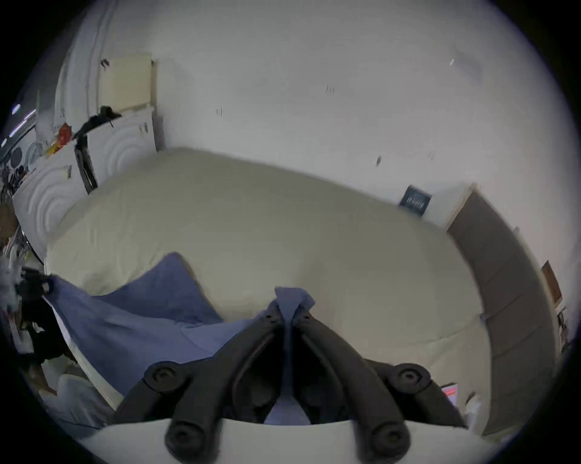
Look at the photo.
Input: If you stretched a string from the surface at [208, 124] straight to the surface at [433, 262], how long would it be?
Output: Around 1421 mm
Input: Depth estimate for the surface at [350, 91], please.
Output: Around 604 mm
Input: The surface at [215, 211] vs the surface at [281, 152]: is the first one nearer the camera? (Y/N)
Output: Y
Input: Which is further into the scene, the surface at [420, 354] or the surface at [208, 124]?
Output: The surface at [208, 124]
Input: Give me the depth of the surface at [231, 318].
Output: Around 305 mm
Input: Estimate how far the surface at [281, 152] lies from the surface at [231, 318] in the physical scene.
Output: Around 873 mm
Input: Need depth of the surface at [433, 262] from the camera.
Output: Around 517 mm
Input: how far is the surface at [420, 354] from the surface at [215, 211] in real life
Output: Around 728 mm
